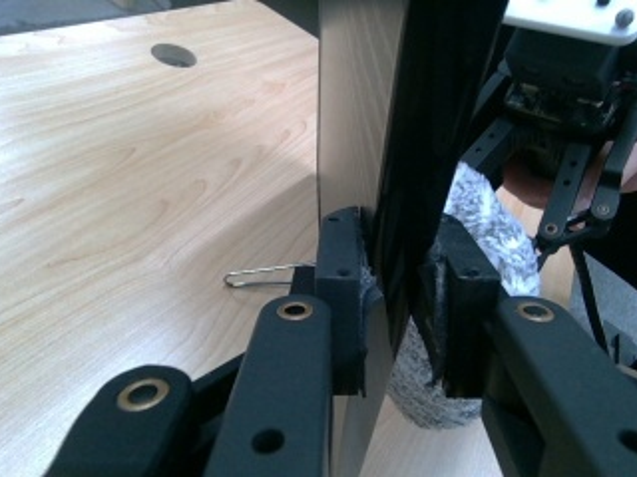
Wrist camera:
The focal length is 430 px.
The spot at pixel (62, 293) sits 27.9 cm from the camera.
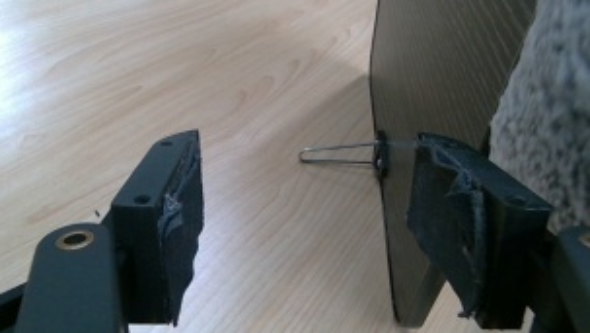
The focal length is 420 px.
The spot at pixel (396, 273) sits 30.5 cm from the camera.
